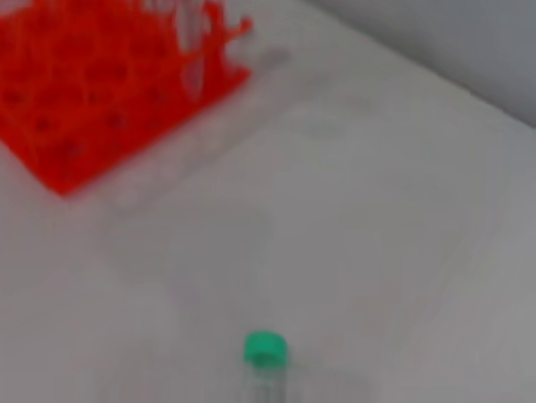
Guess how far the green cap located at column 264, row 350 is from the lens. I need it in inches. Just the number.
12.2

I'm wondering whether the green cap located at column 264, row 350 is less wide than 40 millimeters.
Yes

